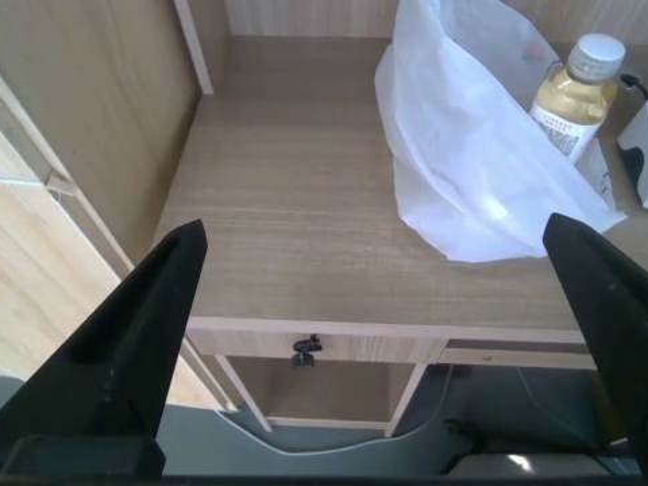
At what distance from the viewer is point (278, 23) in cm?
68.1

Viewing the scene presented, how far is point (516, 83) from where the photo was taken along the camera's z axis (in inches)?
22.30

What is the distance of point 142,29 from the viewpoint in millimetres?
482

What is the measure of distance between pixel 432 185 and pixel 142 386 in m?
0.384

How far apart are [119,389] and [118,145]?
43.8 centimetres

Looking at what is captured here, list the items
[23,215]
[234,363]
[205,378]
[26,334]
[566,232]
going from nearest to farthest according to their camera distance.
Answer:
[566,232] < [23,215] < [234,363] < [26,334] < [205,378]

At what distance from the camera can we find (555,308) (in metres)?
0.429

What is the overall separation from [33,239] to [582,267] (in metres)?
0.504

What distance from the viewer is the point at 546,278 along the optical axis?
448 millimetres

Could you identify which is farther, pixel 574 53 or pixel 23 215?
pixel 23 215

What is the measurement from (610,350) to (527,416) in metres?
1.125

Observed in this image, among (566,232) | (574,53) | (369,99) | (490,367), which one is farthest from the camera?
(490,367)

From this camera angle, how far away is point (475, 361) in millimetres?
546

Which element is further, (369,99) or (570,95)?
(369,99)

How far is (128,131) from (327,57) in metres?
0.326

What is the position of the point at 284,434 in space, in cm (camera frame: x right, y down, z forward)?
(-9.3, 45.3, 104.8)

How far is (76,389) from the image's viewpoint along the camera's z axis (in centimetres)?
7.6

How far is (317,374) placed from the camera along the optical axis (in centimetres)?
100.3

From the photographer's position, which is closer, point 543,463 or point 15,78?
point 15,78

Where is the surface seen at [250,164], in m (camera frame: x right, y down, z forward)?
(-0.088, -0.094, 0.542)

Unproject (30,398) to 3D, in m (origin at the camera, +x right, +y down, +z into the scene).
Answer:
(-0.049, 0.026, 0.075)

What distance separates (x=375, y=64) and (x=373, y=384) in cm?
66.8

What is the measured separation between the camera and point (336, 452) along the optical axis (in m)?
1.023
